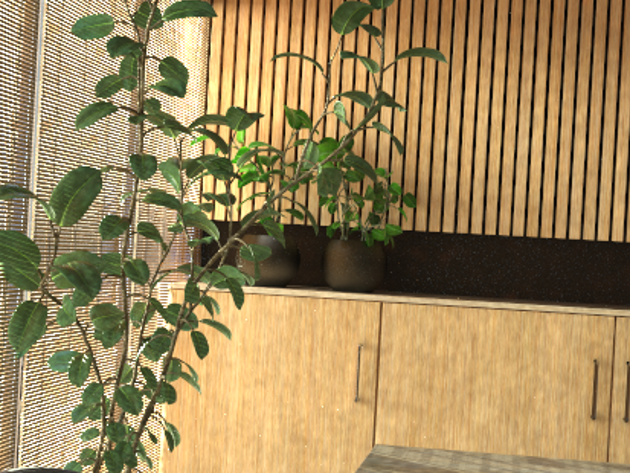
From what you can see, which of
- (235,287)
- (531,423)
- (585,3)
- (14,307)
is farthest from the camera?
(585,3)

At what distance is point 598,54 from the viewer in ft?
25.4

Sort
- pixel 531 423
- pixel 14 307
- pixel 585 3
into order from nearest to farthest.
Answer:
pixel 14 307
pixel 531 423
pixel 585 3

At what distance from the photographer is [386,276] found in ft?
26.6

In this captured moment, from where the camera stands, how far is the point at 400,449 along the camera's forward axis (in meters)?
3.98

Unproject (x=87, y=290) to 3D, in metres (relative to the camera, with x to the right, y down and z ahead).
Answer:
(-0.78, 0.19, 4.64)

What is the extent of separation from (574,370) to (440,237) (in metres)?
1.32

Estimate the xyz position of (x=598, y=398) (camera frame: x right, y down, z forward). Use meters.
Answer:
(1.49, 0.86, 7.12)

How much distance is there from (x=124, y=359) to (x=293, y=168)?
2819mm

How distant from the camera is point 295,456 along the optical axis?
7.35 m

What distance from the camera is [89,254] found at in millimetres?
4881

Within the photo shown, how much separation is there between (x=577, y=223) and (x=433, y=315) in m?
1.11

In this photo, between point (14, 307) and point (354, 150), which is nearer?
point (14, 307)

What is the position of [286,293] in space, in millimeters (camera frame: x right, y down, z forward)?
(-158, 312, 7363)

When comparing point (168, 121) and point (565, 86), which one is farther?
point (565, 86)

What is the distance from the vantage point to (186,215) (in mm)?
5973

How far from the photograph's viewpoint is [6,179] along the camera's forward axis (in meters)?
5.02

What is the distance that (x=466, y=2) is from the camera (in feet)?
25.8

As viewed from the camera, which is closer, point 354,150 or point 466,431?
point 466,431

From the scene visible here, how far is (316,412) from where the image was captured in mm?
7340

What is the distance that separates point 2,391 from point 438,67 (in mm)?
3726

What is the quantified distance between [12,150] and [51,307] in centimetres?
70

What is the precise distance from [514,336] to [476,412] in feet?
1.49
